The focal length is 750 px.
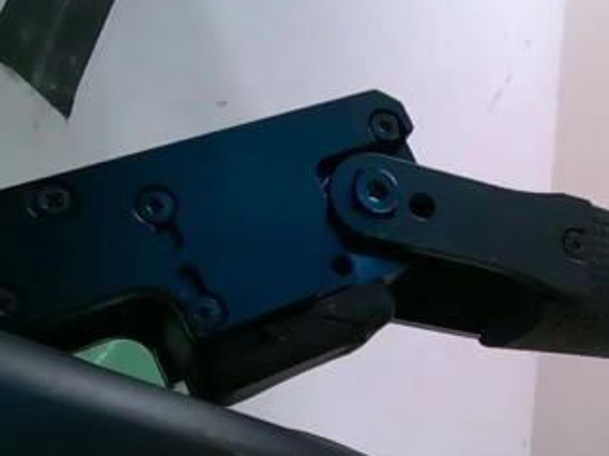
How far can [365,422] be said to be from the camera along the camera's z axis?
401 mm

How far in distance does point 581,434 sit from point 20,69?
562 mm

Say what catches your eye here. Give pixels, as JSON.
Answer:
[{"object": "green block", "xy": [117, 359]}]

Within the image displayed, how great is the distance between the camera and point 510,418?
0.611 meters

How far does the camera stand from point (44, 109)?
23.6 centimetres

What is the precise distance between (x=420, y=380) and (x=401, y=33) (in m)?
0.218

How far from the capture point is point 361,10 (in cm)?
43.2

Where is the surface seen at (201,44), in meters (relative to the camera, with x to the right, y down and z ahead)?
(-0.037, -0.068, 0.302)

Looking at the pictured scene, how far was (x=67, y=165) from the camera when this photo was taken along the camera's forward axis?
0.240 m

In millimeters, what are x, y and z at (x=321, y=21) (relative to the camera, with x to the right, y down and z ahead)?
(10, -101, 389)

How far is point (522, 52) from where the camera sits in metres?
0.734

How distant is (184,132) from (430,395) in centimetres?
26.6

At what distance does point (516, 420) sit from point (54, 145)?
0.498 m

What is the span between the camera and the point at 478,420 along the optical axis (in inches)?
21.43

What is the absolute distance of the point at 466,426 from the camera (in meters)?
0.524
